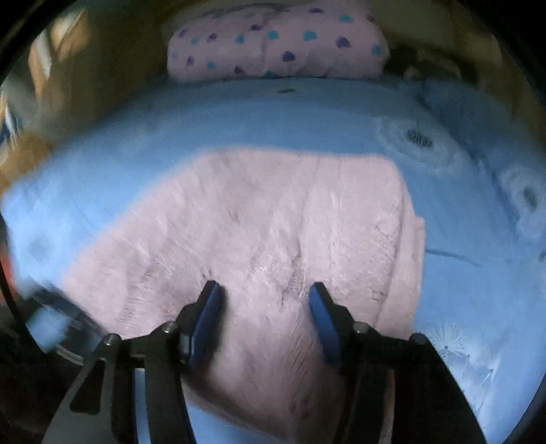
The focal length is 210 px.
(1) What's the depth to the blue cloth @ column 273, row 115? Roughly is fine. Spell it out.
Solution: fourteen inches
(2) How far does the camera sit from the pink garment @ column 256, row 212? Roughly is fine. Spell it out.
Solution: seven inches
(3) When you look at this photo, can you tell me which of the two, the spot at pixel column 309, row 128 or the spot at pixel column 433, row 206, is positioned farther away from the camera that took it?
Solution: the spot at pixel column 309, row 128
